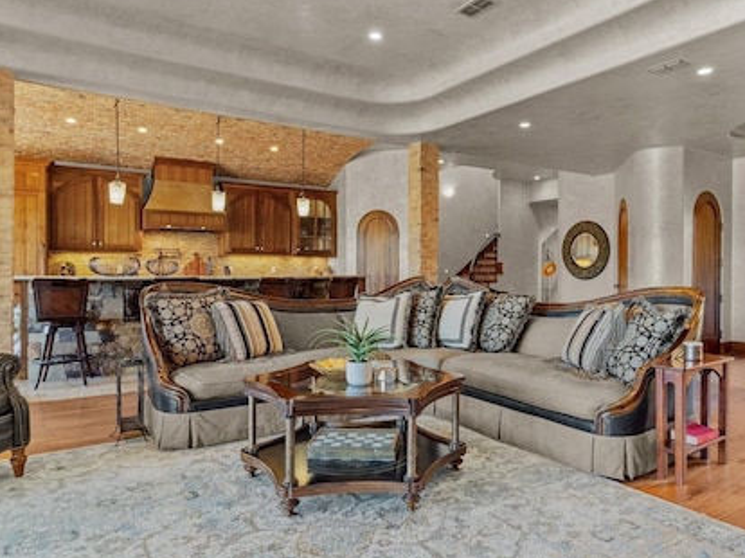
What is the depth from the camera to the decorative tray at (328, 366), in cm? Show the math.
Opposite edges: (308, 364), (347, 361)
Real span across the view ≈ 22.0 cm
Span in the image = √((347 - 308)² + (364 - 361)²) = 39 px
Focal length ≈ 560 px
Distance = focal length × real span / span in the image = 560 × 22.0 / 39 = 315.9 cm
